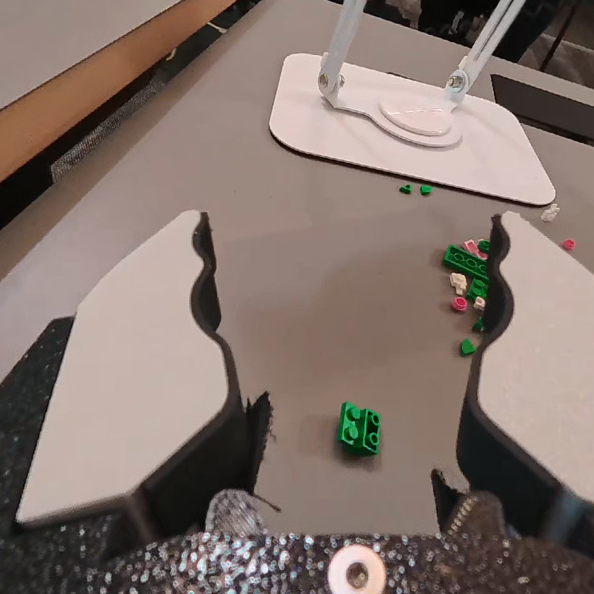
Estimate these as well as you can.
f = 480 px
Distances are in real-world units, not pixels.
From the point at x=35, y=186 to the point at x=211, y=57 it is 19.9 centimetres.
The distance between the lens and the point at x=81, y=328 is 9.2 centimetres.
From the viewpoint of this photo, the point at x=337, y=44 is 31.8 centimetres away.
